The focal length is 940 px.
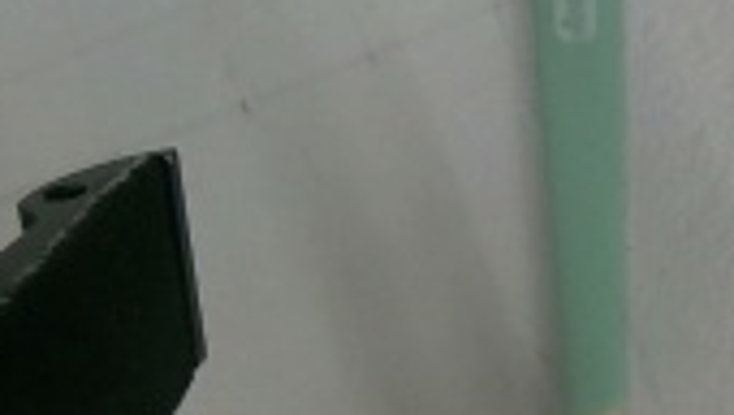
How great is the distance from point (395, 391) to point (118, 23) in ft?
0.27

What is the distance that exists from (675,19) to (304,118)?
0.225ft

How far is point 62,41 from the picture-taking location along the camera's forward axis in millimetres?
177

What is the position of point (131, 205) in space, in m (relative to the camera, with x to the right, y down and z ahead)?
(-0.020, 0.000, 0.085)

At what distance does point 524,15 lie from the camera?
164 mm

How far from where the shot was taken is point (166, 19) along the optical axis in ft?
0.57

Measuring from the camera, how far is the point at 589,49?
0.16m

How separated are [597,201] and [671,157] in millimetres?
15

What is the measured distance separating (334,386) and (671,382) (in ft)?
0.19

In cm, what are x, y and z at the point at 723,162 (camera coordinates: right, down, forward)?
(6.3, -0.8, 15.8)

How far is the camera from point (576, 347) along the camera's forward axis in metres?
0.16

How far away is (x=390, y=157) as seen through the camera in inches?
6.57

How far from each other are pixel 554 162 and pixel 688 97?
0.03 metres

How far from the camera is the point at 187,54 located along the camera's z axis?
0.17m

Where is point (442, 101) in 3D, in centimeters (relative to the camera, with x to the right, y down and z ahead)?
(1.4, -1.9, 16.6)

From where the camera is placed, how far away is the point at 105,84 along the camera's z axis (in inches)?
6.91

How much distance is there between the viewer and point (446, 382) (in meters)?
0.16

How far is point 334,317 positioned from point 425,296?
0.63 inches
